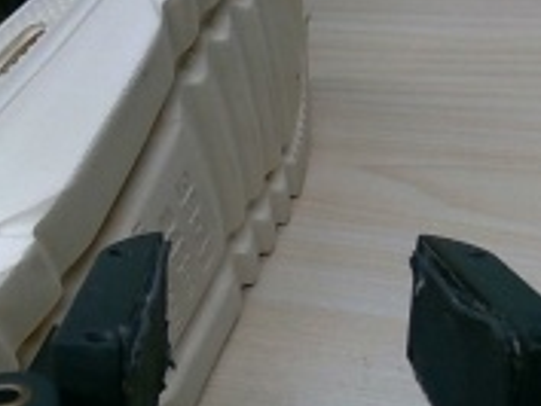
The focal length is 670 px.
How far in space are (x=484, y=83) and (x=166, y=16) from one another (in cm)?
18.5

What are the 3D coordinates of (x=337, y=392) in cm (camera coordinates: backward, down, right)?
(-18.6, 5.4, 1.9)

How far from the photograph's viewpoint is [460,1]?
345 mm

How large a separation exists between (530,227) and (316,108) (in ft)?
0.339

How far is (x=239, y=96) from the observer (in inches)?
7.24

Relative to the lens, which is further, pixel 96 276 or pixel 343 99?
pixel 343 99

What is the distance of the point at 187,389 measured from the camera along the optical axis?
0.180 metres

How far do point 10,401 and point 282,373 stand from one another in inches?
5.16

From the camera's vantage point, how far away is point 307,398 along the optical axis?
0.609ft

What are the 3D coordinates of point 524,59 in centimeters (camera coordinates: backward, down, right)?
(-30.2, -6.2, 11.1)

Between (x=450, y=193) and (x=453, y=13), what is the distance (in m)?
0.132

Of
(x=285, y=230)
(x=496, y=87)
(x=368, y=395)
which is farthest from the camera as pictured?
(x=496, y=87)

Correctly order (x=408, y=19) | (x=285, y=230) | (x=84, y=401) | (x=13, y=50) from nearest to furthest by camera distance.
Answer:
(x=84, y=401) → (x=13, y=50) → (x=285, y=230) → (x=408, y=19)

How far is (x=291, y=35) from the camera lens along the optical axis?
22.2 centimetres

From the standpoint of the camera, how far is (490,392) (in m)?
0.076

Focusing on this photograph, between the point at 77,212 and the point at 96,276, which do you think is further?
the point at 77,212

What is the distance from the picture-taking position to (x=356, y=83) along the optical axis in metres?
0.299

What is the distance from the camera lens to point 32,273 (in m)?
0.109

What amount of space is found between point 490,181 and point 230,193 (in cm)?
10.8

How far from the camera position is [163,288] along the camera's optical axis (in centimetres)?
9.1

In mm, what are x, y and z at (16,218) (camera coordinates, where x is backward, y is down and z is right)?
(-112, 3, -44)

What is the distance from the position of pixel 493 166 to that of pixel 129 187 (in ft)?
0.522

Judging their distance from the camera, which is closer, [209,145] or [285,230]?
[209,145]
